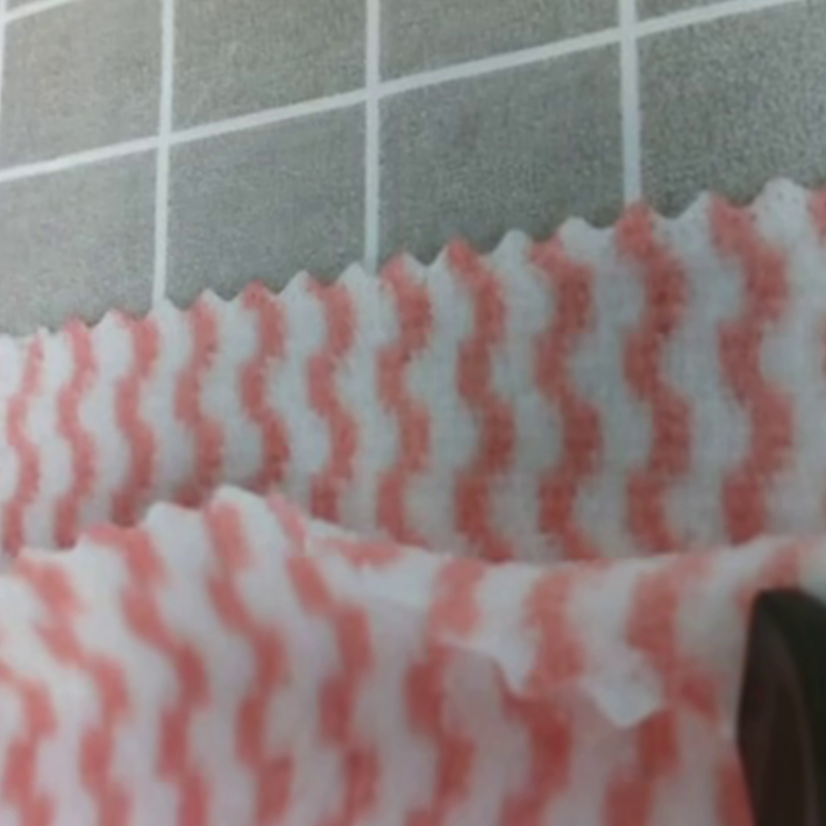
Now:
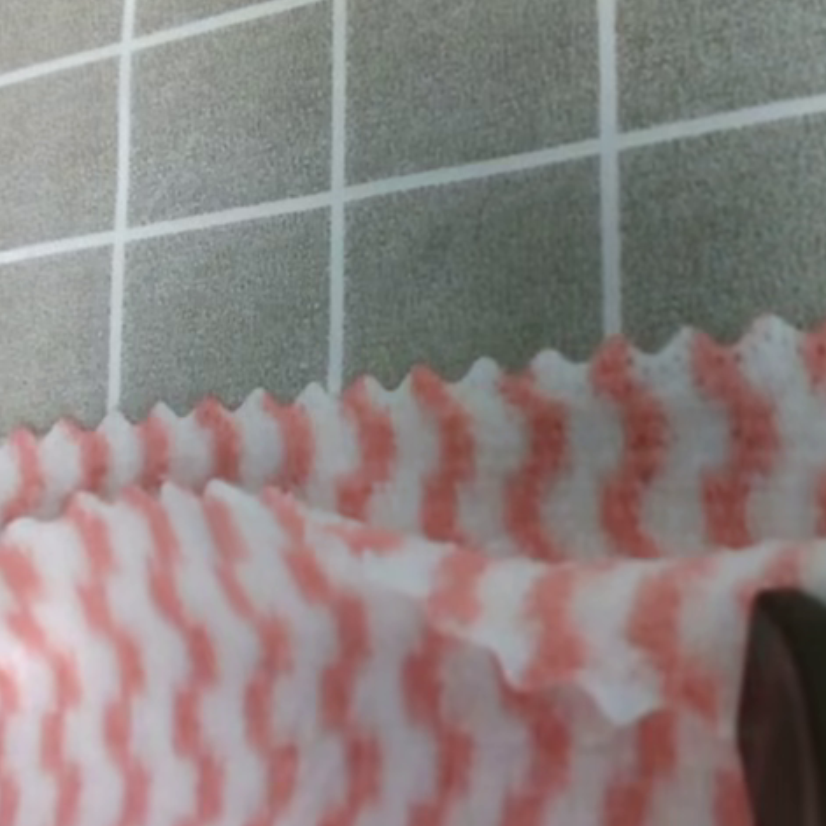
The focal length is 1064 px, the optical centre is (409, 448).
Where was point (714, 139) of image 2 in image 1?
[725, 23]
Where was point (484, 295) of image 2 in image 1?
[513, 175]
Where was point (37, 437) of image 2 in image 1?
[89, 327]
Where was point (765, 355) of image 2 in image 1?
[777, 213]
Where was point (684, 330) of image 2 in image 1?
[702, 195]
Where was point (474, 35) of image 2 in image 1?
out of view
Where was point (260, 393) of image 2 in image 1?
[303, 275]
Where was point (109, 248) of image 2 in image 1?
[154, 151]
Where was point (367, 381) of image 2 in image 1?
[404, 257]
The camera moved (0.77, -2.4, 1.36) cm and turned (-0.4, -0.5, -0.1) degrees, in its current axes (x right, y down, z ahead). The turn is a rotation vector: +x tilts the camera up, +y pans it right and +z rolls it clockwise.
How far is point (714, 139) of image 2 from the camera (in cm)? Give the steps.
Match in image 1: (725, 23)
Lens distortion: small
With the camera's turn undone = (725, 23) rotated by (0.4, 0.5, 0.1) degrees = (737, 14)
Disparity in y = 14 - 139 = -125 px
Pixels from centre = 14 - 448 = -434 px
Depth = (focal length * move down - pixels from centre * move ahead) / disparity = (1064 * (-2.4) - (-434) * 1.36) / (-125) = (-2553.6 - (-590.24)) / (-125) = -1963.36 / (-125) = 15.7 cm
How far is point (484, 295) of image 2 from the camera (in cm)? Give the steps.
Match in image 1: (513, 175)
Lens distortion: small
With the camera's turn undone = (513, 175) rotated by (0.4, 0.5, 0.1) degrees = (523, 167)
Disparity in y = 167 - 295 = -128 px
Pixels from centre = 167 - 448 = -281 px
Depth = (focal length * move down - pixels from centre * move ahead) / disparity = (1064 * (-2.4) - (-281) * 1.36) / (-128) = (-2553.6 - (-382.16)) / (-128) = -2171.44 / (-128) = 17.0 cm
